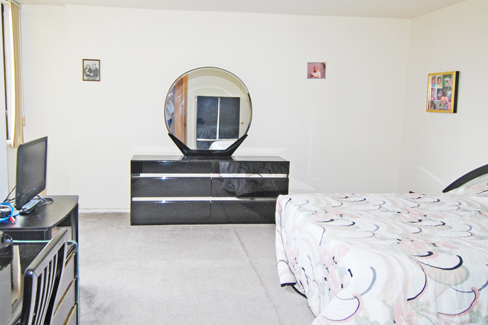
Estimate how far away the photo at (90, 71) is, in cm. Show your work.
Edge pixels: (91, 59), (91, 80)
Actual span ≈ 26.1 cm
Span in the image = 80 − 59 = 21 px
Focal length ≈ 380 px
Depth = focal length × actual span / span in the image = 380 × 26.1 / 21 = 472.3 cm
